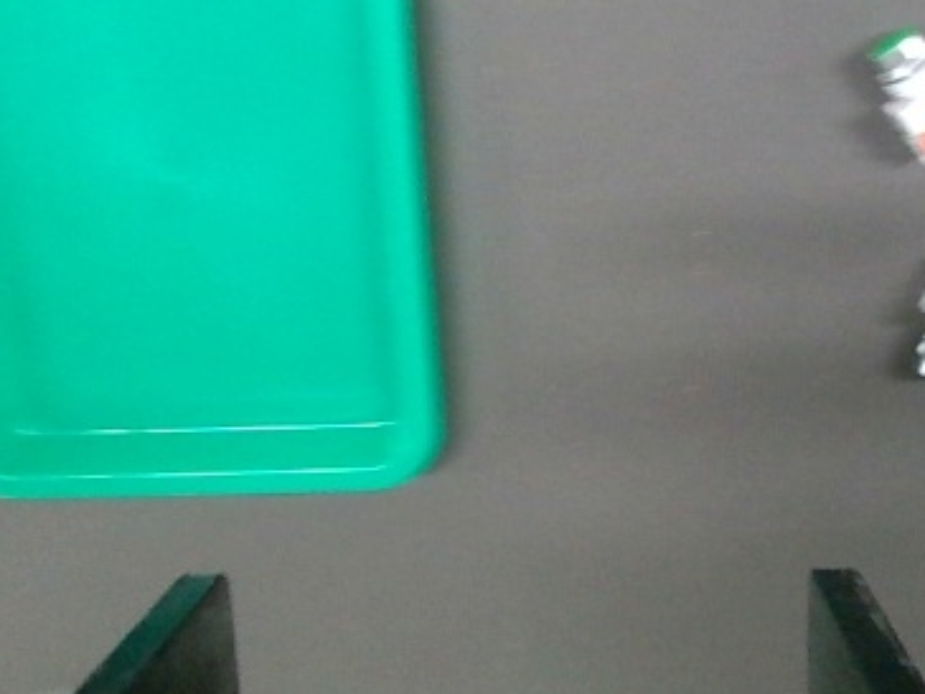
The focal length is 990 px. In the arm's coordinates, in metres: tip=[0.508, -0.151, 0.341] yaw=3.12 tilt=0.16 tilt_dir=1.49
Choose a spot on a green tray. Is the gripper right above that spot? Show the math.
Green tray: pixel (125, 57)
Spot straight below the gripper: (573, 215)
Gap right in the picture ≈ -0.217 m
Gap up in the picture ≈ 0.083 m
Picture right, in the arm's axes = (cos(yaw), sin(yaw)) = (cos(3.12), sin(3.12)) = (-1.000, 0.022)
Picture up, in the arm's axes = (-sin(yaw), cos(yaw)) = (-0.022, -1.000)
Move = gap right · picture right + gap up · picture up = -0.217 · (-1.000, 0.022) + 0.083 · (-0.022, -1.000) = (0.215, -0.088) m
Target = tip + move = (0.508, -0.151) + (0.215, -0.088) = (0.723, -0.239) m
Length of the move = √(0.215² + (-0.088)²) = 0.232 m
Lined up (within 0.02 m)? 0.232 ≥ 0.02, so no
